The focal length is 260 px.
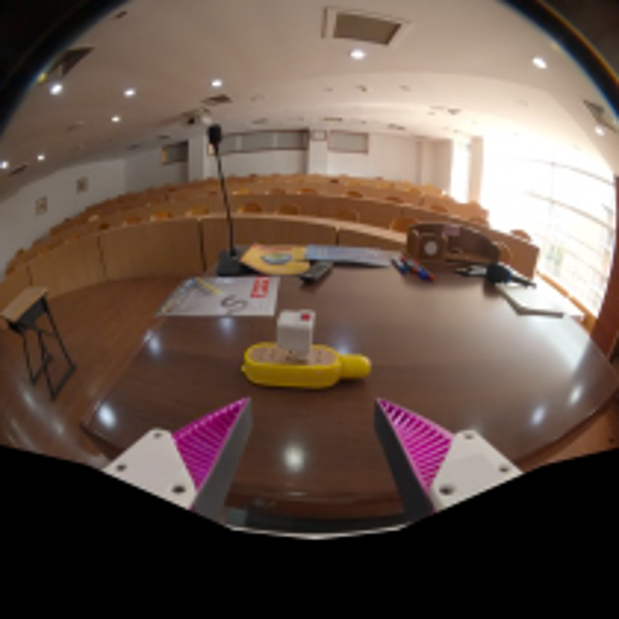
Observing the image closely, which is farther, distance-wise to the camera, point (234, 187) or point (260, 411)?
point (234, 187)

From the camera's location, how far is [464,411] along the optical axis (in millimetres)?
300

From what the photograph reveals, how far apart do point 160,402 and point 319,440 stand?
0.230m

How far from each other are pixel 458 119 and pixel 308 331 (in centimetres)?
482.8

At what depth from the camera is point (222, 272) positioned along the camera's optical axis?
27.92 inches

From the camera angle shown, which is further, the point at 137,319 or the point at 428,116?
the point at 428,116

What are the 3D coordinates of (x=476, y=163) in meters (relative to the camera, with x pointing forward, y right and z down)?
(4.284, 3.844, -3.379)

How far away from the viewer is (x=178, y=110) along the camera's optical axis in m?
2.705

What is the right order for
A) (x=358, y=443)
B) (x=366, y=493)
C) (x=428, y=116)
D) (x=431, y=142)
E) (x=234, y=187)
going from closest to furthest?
(x=366, y=493) → (x=358, y=443) → (x=428, y=116) → (x=234, y=187) → (x=431, y=142)

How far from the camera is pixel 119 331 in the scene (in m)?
1.964

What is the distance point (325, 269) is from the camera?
72.3 centimetres

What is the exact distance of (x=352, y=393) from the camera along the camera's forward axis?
0.347 metres

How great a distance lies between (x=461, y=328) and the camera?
1.607 ft

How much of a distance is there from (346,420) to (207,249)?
297.7cm

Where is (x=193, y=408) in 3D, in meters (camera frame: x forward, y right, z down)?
(0.309, -0.160, 0.135)

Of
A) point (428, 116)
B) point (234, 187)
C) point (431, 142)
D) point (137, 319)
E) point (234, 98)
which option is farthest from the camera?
point (431, 142)

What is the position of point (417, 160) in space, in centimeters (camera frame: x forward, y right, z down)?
(605.6, 308.2, -429.2)

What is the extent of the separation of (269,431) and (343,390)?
0.121 meters

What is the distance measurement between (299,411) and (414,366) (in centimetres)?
20.2

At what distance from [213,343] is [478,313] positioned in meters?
0.608

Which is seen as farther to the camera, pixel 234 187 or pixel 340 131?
pixel 340 131

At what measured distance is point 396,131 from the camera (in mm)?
5075

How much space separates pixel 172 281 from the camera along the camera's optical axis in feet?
9.753
